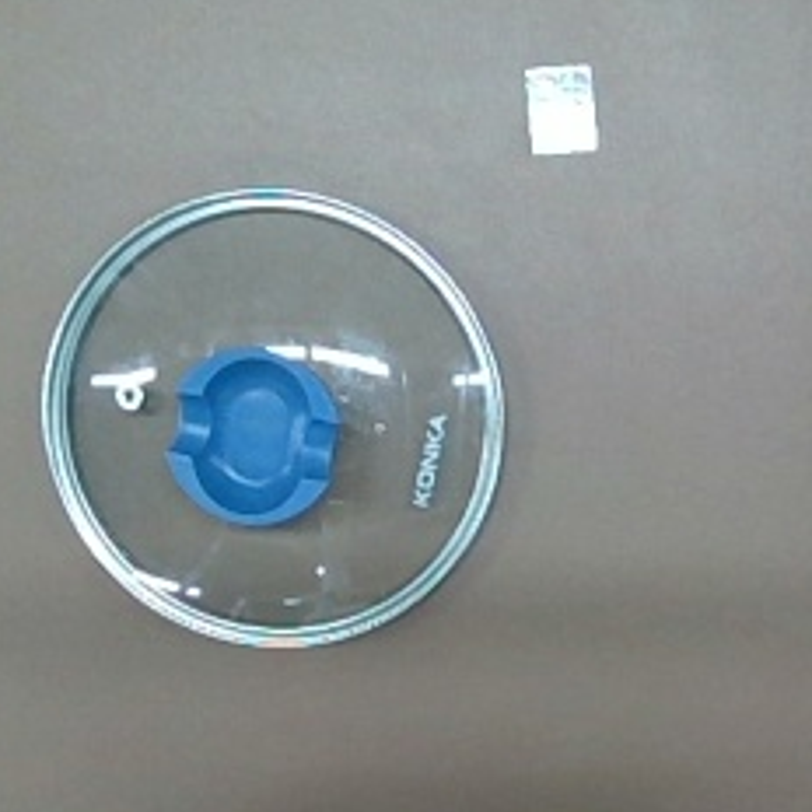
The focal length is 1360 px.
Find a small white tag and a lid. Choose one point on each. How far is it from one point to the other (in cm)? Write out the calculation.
Small white tag: pixel (561, 99), depth ≈ 49.9 cm
Lid: pixel (274, 400), depth ≈ 47.0 cm
Offset in the image plane ≈ 15.2 cm
Depth offset = 49.9 - 47.0 = 2.9 cm
Distance = √(offset in the image plane² + depth offset²) = √(15.2² + 2.9²) = 15.5 cm
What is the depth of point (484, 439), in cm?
51.4
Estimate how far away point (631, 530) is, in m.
0.533
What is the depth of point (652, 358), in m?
0.520
